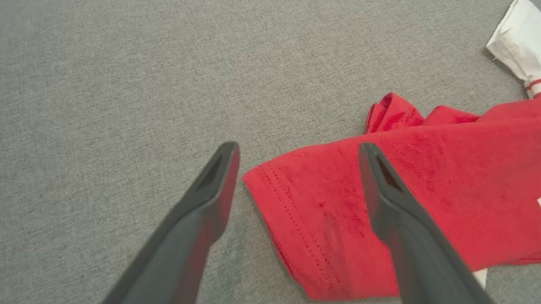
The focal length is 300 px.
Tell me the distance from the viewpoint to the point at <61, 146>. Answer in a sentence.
It's 18.8 cm away.
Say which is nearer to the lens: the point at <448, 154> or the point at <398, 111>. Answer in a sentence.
The point at <448, 154> is closer.
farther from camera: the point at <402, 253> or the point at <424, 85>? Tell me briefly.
The point at <424, 85>.
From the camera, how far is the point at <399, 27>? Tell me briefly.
Maybe 25.2 cm.
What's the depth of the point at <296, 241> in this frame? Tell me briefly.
15.4 cm.
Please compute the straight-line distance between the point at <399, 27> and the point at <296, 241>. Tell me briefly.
Roughly 21.0 cm.
